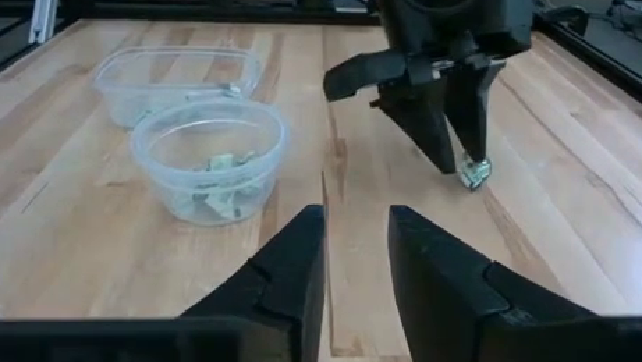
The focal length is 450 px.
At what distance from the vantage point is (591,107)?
0.48 m

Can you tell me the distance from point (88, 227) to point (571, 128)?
17.00 inches

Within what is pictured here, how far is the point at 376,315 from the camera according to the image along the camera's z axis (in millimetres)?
252

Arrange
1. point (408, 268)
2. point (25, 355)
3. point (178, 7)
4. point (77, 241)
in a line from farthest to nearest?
point (178, 7)
point (77, 241)
point (408, 268)
point (25, 355)

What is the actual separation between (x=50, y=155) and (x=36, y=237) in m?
0.10

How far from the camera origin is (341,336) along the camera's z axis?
24.1cm

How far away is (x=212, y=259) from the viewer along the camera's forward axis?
0.28m

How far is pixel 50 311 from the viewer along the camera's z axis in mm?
247

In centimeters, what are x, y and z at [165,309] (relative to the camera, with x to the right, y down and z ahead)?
(-8.5, 7.0, 25.2)

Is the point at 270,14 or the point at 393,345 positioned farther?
the point at 270,14

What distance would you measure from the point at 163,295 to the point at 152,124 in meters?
0.12

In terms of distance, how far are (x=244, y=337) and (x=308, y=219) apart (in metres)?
0.06

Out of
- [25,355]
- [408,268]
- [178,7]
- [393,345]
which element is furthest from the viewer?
[178,7]

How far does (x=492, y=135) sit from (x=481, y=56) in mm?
109

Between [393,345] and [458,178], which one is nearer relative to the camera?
[393,345]

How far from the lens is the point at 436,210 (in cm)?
32.9

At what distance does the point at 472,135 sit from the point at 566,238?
0.326 feet

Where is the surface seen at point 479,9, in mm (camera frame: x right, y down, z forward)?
(104, -113, 288)

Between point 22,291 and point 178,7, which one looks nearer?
point 22,291

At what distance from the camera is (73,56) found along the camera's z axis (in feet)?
1.79

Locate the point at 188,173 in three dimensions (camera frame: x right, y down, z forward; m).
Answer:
(-0.080, -0.005, 0.276)

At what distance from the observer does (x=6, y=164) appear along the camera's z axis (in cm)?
35.5

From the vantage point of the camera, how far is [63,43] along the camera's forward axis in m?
0.58
